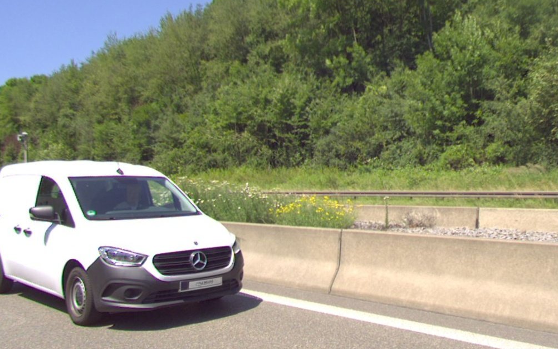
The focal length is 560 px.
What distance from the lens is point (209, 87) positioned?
66822 mm

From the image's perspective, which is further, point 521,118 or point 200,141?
point 200,141

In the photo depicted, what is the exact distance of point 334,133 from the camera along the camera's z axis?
43751 millimetres

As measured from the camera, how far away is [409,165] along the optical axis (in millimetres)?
37631

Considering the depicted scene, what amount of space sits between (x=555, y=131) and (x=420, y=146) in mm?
10785

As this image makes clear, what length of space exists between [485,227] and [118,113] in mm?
76515

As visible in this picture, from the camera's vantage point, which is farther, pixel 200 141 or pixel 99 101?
pixel 99 101

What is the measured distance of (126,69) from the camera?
82.5 meters

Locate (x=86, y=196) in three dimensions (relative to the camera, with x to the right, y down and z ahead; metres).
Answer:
(-2.93, 0.34, 9.02)

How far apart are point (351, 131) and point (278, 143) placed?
7844 millimetres

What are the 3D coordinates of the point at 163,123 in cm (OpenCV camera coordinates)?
(-1365, -595, 6914)

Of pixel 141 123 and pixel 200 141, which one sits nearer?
pixel 200 141

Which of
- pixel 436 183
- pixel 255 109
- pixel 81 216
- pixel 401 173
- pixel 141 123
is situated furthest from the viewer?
pixel 141 123

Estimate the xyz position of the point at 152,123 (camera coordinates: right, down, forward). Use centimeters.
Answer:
(-1470, -586, 6790)

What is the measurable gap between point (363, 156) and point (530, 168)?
47.1ft

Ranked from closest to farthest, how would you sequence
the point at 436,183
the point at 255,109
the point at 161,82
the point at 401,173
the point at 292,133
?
the point at 436,183 → the point at 401,173 → the point at 292,133 → the point at 255,109 → the point at 161,82

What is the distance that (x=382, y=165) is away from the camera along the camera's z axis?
128ft

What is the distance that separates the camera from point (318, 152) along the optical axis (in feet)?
156

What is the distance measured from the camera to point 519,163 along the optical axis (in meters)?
31.4

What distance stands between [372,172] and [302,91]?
12.0 m

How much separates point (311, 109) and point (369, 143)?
28.1 ft

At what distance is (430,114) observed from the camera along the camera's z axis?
40.0 metres

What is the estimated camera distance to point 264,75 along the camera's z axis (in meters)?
61.1
